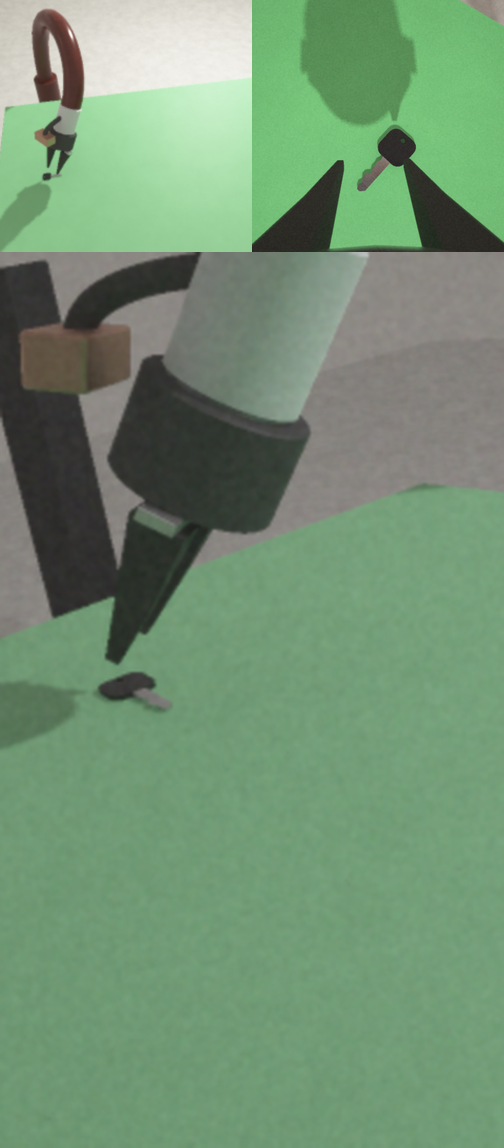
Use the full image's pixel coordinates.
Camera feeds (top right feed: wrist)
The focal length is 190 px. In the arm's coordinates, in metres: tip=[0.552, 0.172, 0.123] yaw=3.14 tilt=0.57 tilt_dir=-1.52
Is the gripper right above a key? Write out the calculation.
Key: at (389, 155)
Going straight down, the gripper lands at: (375, 164)
Gap right in the image ≈ 0.012 m
Gap up in the image ≈ 0.006 m
Image right, in the arm's axes = (cos(yaw), sin(yaw)) = (cos(3.14), sin(3.14)) = (-1.000, 0.002)
Image up, in the arm's axes = (-sin(yaw), cos(yaw)) = (-0.002, -1.000)
Move = gap right * image right + gap up * image up = 0.012 * (-1.000, 0.002) + 0.006 * (-0.002, -1.000) = (-0.012, -0.006) m
Goal = tip + move = (0.552, 0.172) + (-0.012, -0.006) = (0.540, 0.166) m
Distance to move = sqrt((-0.012)^2 + (-0.006)^2) = 0.013 m
Lined up (within 0.02 m)? 0.013 < 0.02, so yes
